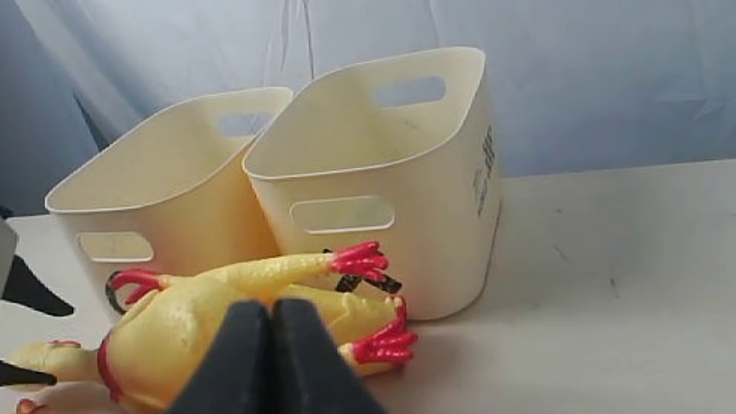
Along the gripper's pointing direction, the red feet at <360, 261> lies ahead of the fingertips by 11.9 in.
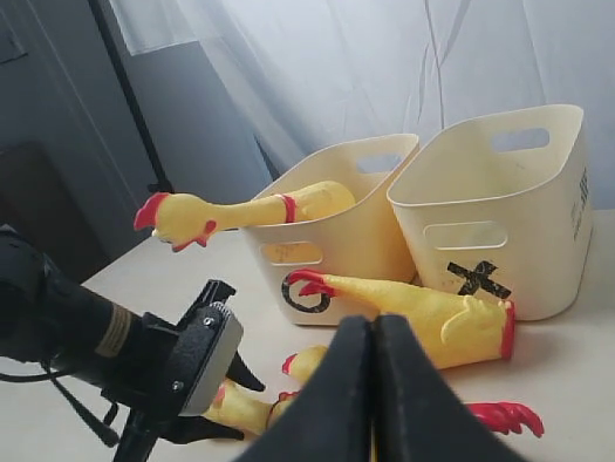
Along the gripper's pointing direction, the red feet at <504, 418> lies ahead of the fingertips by 7.5 in.
